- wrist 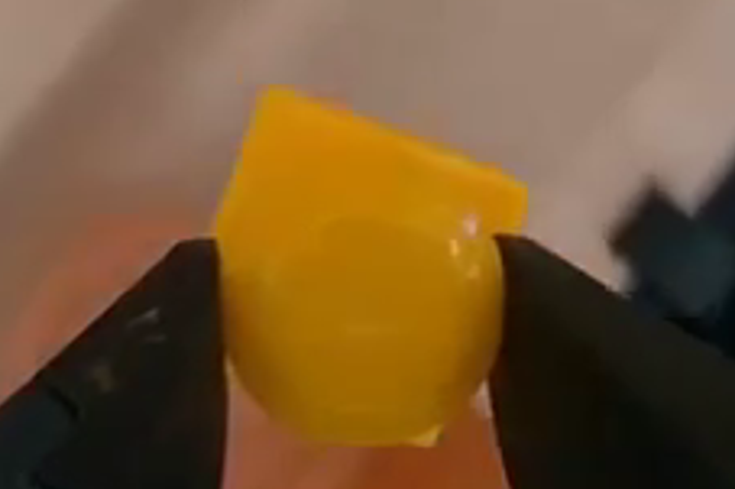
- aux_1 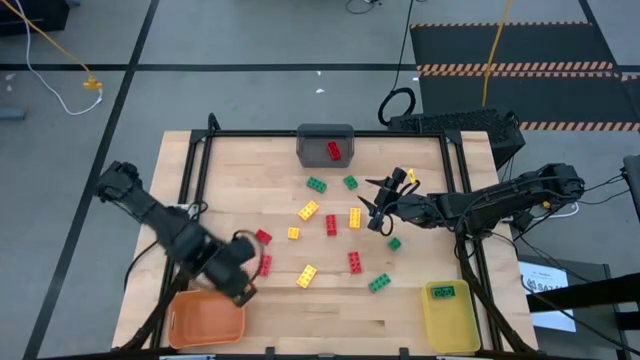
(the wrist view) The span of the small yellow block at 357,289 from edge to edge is 28 mm.
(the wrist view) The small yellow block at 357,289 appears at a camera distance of 95 mm.
